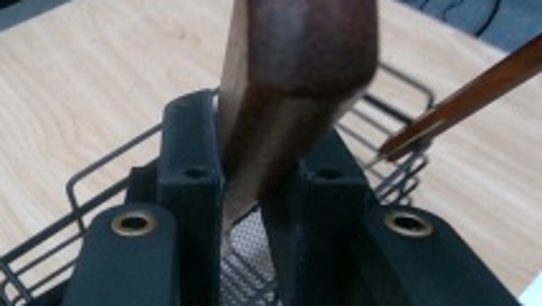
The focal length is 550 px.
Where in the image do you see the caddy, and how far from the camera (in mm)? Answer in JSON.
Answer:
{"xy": [155, 228], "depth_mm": 70}

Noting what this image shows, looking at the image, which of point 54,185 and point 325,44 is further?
point 54,185

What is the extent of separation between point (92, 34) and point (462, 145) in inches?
14.19

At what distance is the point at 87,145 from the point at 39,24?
0.200 metres

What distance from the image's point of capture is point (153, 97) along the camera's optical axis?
480mm

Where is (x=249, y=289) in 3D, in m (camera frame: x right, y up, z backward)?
(-0.015, -0.086, -0.359)

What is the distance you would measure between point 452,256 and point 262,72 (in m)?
0.034

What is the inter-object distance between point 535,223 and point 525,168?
0.050 meters

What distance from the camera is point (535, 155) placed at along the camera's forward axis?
1.469 feet

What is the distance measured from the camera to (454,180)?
0.428m

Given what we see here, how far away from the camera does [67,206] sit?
39.6cm

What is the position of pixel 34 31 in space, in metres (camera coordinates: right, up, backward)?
(-0.249, 0.128, -0.543)

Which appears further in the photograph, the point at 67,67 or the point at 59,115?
the point at 67,67

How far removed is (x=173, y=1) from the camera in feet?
1.924

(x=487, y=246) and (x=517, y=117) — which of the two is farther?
(x=517, y=117)

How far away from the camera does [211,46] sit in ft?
1.742

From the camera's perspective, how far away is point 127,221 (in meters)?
0.072

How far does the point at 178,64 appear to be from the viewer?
0.512 metres
